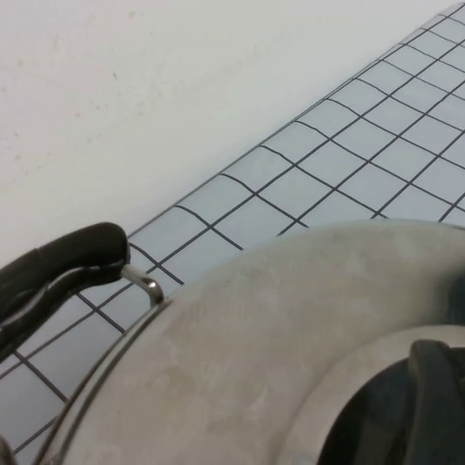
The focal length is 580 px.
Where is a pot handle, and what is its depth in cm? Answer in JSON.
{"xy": [89, 257], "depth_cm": 18.9}
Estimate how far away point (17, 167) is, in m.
0.315
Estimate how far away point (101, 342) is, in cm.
33.5
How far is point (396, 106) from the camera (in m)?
0.540
